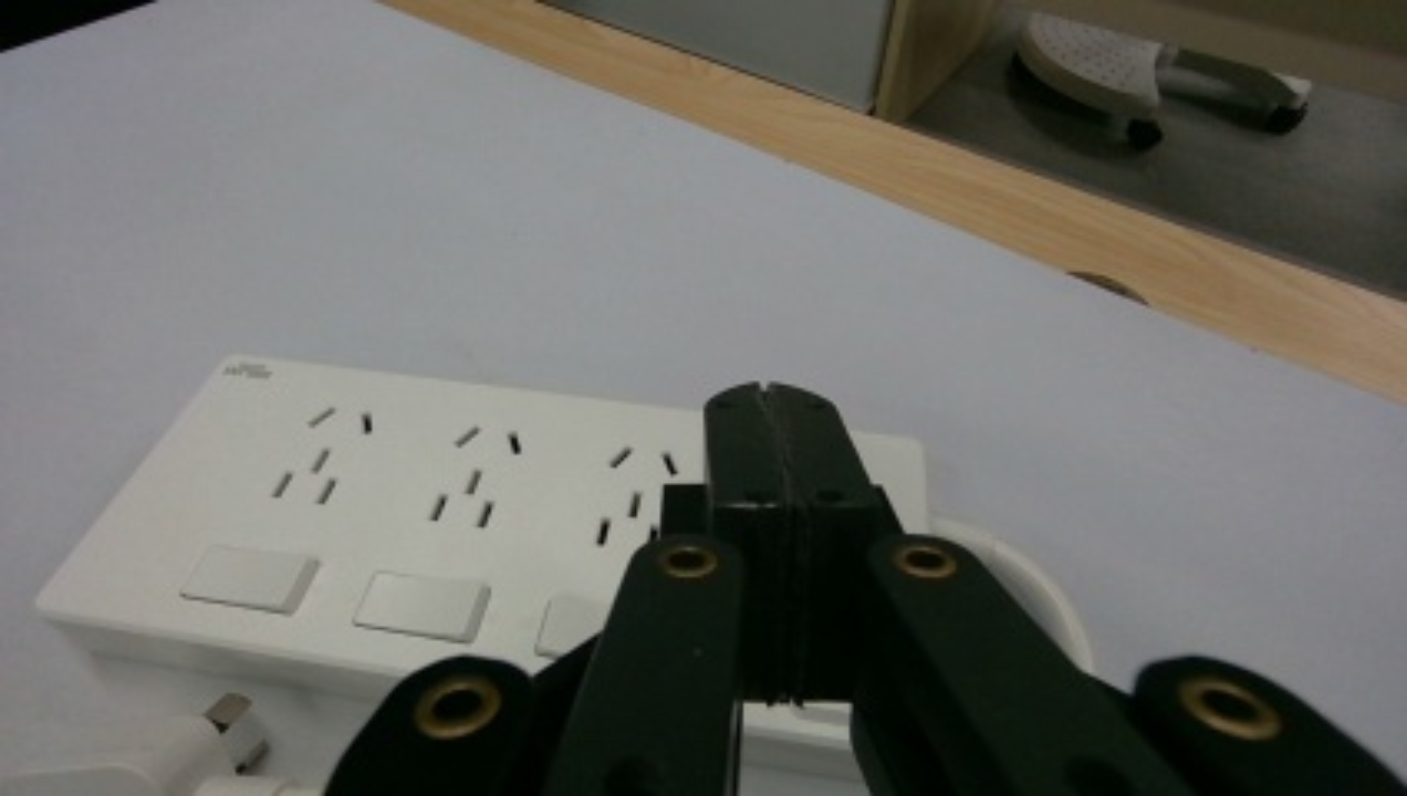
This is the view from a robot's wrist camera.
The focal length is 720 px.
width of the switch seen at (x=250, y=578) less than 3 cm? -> yes
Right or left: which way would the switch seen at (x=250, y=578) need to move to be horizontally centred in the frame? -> right
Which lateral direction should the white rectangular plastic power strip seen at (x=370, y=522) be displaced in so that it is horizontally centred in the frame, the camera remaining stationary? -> right
